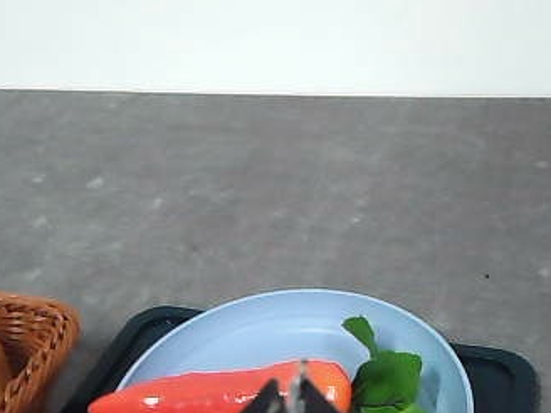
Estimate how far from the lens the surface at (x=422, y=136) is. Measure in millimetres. It's 709 mm away.
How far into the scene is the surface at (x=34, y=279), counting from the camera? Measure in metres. Maybe 0.598 m.
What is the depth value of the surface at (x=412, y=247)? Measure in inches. Approximately 22.2 in.
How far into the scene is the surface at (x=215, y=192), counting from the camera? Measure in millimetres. It's 676 mm away.
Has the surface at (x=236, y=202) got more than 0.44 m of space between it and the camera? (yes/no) Yes.
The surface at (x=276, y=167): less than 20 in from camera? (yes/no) No.
